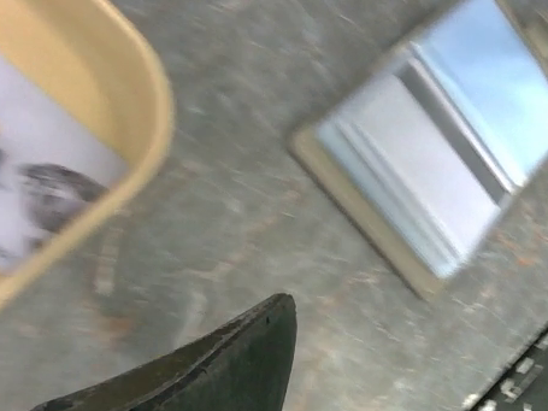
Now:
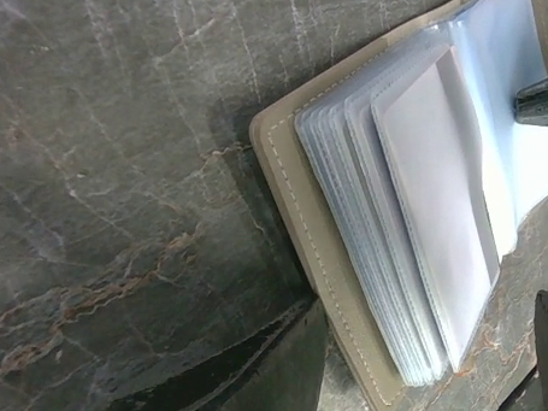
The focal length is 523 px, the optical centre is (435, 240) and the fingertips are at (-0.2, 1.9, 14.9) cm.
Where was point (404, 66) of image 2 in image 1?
[373, 86]
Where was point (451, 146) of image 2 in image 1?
[419, 118]
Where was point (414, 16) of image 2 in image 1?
[395, 37]
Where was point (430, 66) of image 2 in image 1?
[393, 80]
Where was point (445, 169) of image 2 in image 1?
[419, 133]
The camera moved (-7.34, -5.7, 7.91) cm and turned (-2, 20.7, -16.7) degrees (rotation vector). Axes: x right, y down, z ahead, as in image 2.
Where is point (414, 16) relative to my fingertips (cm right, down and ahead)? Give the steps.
Match in image 1: (395, 37)
Lens distortion: small
With the camera's turn undone = (395, 37) rotated by (2, -20.7, 16.7) degrees = (263, -33)
Shift in x = 263 - 414 = -151 px
Pixels from centre = 263 - 435 = -172 px
Depth = (focal length · move right - pixels from centre · move ahead) / shift = (523 · (-7.34) - (-172) · 7.91) / (-151) = (-3838.82 - (-1360.52)) / (-151) = -2478.3 / (-151) = 16.4 cm
Right of the camera = (x - centre x) · depth / focal length = (414 - 435) · 16.4 / 523 = -0.7 cm
Down from the camera = (y - centre y) · depth / focal length = (16 - 240) · 16.4 / 523 = -7.0 cm
Offset = (right, down, depth) - fingertips = (-0.7, -7.0, 16.4) - (-0.2, 1.9, 14.9) = (-0.5, -8.9, 1.5) cm
Is that point where the fingertips would close? no
